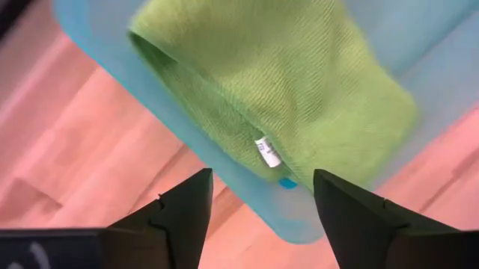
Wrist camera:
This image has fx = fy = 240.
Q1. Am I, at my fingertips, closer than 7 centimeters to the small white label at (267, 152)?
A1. Yes

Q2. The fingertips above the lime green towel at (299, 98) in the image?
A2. No.

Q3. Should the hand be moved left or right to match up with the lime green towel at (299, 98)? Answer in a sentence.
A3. To center on the lime green towel at (299, 98), the arm must translate right.

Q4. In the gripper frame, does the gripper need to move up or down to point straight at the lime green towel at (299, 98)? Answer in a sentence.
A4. To aim directly at the lime green towel at (299, 98), the end effector must shift, in its own frame, up.

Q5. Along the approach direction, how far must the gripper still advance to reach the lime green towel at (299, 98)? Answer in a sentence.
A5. The forward distance from the fingertips along the approach axis to the lime green towel at (299, 98) is 4.9 centimeters.

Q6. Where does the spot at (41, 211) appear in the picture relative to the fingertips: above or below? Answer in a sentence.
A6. In the picture, the spot at (41, 211) is below the fingertips.

